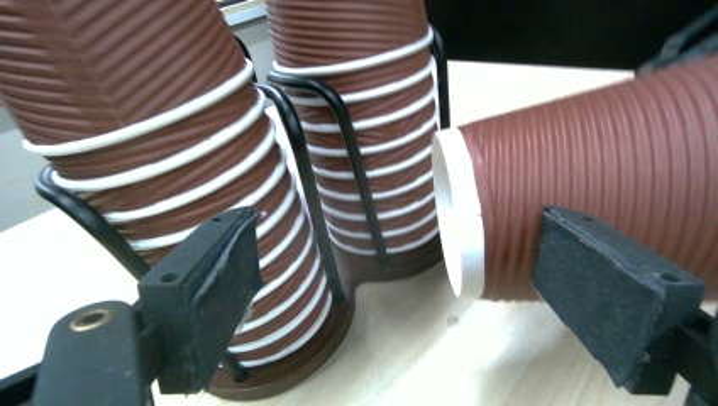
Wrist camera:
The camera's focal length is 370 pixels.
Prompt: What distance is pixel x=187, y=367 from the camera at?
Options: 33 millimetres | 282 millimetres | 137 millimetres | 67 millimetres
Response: 67 millimetres

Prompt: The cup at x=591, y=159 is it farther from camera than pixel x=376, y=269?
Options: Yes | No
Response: No

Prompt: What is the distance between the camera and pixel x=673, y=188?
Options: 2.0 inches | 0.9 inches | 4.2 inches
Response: 4.2 inches

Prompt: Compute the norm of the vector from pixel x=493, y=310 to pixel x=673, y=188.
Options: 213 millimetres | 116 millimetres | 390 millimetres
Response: 116 millimetres

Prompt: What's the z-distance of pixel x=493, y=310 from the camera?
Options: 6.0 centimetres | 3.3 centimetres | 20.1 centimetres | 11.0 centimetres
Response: 20.1 centimetres

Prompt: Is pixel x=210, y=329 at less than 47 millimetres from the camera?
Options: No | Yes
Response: No

